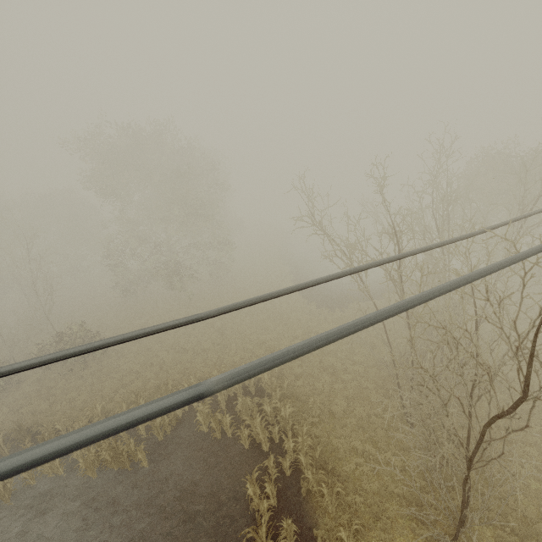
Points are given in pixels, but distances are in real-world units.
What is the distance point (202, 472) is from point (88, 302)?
29.7m

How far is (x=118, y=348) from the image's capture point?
73.5 feet

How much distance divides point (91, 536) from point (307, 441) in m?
9.13

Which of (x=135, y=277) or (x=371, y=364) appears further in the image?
(x=135, y=277)

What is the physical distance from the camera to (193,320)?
2227 mm

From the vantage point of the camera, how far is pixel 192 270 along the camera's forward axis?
100ft

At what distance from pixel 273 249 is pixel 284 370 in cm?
2977

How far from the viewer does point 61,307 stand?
33.9 meters

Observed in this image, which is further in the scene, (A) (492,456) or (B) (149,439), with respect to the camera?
(B) (149,439)

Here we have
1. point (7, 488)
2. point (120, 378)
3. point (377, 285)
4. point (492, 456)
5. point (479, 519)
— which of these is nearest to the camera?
point (492, 456)

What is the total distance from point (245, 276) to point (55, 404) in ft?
72.7

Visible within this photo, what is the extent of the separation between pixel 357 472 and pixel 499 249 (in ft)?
62.5

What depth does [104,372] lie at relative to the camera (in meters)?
19.3

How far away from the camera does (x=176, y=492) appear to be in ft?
38.0

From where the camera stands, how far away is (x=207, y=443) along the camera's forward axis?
13539 millimetres

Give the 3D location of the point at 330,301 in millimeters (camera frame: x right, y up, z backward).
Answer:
(5704, -2872, -25891)

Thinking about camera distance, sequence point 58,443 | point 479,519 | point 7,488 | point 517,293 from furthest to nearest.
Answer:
point 517,293 > point 7,488 > point 479,519 > point 58,443

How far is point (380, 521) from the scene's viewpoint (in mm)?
9375

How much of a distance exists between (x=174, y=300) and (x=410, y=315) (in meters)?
25.6

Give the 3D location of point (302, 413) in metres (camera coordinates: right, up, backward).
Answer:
(1.68, -7.54, -14.31)

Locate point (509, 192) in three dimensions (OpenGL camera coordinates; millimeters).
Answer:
(17566, 5772, -19969)

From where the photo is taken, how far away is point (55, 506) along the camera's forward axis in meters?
11.8

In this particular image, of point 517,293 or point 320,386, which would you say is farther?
point 517,293
